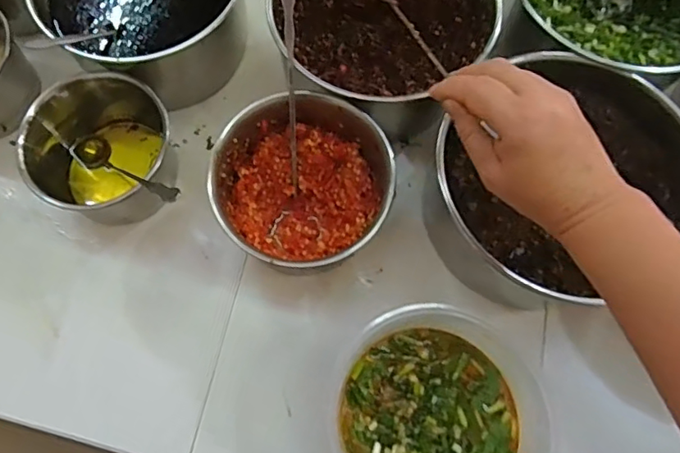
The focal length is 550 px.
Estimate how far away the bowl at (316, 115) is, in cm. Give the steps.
Edges: (206, 181), (395, 181)
True size: about 18.0 cm
Apparent size = 395 - 206 = 189 px
Distance = focal length * true size / apparent size = 550 * 18.0 / 189 = 52.4 cm
